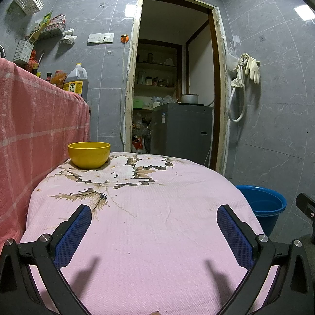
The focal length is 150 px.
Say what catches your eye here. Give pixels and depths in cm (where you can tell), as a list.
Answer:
- yellow bowl (89, 155): 37.3 cm
- pink flowered cloth (152, 232): 16.3 cm
- pink checked cloth (6, 145)

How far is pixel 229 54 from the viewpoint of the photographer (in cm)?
83.7

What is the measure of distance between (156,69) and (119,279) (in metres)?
2.399

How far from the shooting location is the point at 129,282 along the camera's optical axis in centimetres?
9.1

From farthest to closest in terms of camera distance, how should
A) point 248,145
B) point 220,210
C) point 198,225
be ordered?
point 248,145
point 198,225
point 220,210

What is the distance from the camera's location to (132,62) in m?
0.788

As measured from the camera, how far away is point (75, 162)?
37.8 cm

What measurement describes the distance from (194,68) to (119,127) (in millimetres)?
1527

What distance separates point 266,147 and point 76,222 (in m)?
1.018

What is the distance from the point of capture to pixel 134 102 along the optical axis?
189.8 centimetres

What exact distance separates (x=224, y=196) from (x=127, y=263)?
0.735 ft

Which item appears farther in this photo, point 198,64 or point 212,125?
point 198,64

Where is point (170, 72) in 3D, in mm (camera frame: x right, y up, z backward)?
(202, 1312, -2042)

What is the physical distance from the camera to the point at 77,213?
0.294 ft

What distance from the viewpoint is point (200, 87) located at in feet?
5.305

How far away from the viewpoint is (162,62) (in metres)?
1.976

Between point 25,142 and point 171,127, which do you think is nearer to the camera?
point 25,142

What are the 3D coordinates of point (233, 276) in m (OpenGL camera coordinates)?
(0.075, -0.112, -0.094)
